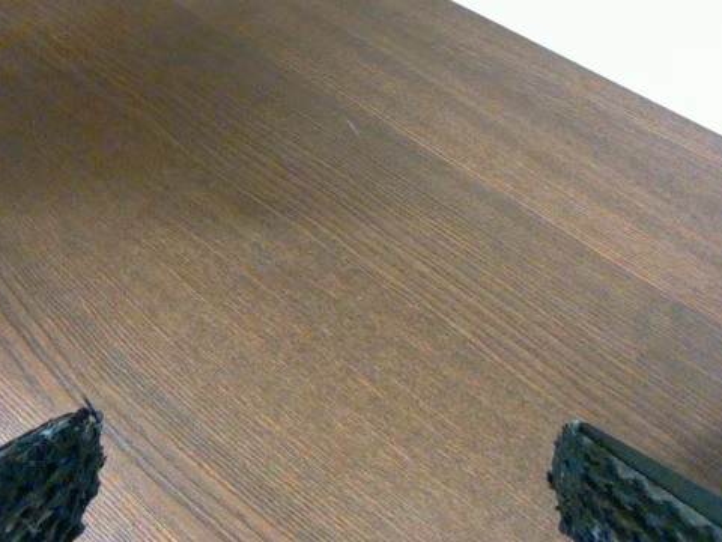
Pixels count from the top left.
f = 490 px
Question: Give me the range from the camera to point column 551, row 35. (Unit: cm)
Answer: 39.7 centimeters

